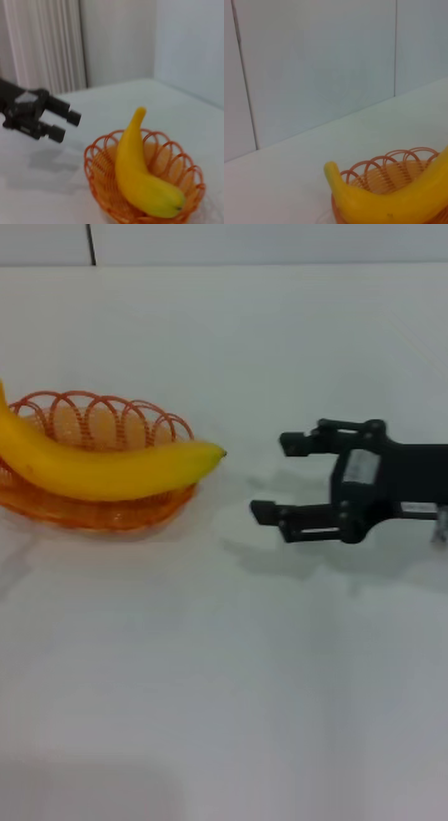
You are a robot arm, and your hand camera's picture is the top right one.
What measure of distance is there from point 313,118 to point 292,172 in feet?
0.51

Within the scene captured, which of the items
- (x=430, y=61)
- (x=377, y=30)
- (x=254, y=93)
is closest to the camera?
(x=254, y=93)

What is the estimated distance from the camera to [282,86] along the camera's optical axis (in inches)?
18.74

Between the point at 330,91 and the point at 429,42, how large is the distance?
1.186 feet

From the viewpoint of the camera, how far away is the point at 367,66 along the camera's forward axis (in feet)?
2.02

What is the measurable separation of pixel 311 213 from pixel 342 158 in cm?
12.6

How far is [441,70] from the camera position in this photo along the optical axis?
0.85 meters

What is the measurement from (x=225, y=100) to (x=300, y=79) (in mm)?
132

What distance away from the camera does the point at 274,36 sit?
442 millimetres

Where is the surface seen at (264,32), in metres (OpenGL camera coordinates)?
(-0.107, 0.119, -0.430)

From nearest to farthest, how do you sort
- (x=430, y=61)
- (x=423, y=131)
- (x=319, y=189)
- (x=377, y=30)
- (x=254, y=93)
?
(x=319, y=189), (x=254, y=93), (x=423, y=131), (x=377, y=30), (x=430, y=61)

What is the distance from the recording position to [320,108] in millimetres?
547

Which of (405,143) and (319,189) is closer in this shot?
(319,189)

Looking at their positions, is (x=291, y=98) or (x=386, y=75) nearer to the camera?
(x=291, y=98)

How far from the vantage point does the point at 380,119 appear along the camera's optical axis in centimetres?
57.8

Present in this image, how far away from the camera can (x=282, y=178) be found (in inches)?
15.61

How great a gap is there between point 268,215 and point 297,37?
28.1 cm

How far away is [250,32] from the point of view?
1.359ft

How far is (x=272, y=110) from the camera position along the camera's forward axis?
1.553 ft

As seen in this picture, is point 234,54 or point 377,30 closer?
point 234,54

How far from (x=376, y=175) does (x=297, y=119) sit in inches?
9.23

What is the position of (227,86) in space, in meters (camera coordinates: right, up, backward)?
(-0.156, 0.036, -0.412)

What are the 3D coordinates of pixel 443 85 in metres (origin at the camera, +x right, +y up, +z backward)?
(0.297, 0.075, -0.795)
